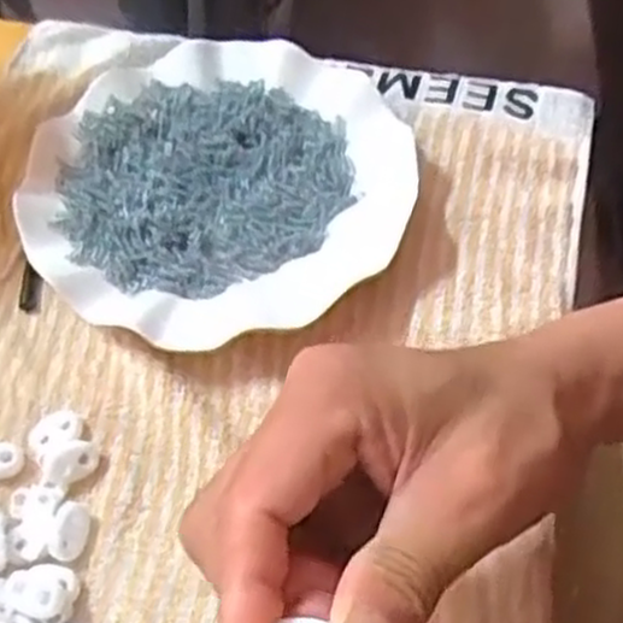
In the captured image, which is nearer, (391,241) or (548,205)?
(391,241)

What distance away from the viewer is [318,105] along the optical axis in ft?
1.53

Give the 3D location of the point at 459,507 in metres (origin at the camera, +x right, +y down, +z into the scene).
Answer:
(0.038, 0.051, 0.238)

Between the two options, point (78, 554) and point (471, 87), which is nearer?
point (78, 554)

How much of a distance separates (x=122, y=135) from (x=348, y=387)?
0.26 metres

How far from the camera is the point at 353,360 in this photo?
25.1 cm

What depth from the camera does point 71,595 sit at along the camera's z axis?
333mm

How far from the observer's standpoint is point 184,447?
0.37 m

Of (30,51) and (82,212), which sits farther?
(30,51)

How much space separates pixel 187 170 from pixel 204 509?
232mm

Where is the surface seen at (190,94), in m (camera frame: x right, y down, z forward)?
(-0.062, -0.111, 0.474)

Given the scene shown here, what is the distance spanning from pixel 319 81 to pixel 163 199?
10.5 cm

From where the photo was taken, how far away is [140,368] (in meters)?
0.39

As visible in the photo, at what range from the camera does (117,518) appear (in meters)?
0.36

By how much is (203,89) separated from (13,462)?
0.22 metres

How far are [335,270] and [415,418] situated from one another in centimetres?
16.9

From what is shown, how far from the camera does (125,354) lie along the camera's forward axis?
397 millimetres

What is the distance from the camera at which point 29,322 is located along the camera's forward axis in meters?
0.41

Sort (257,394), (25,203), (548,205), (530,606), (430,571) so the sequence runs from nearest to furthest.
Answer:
(430,571)
(530,606)
(257,394)
(25,203)
(548,205)

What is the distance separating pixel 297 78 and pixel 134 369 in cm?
17.9

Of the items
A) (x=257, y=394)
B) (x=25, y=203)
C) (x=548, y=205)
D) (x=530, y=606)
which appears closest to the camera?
(x=530, y=606)

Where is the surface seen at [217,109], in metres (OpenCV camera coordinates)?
(-0.048, -0.102, 0.466)

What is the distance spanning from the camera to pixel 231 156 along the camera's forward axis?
451mm
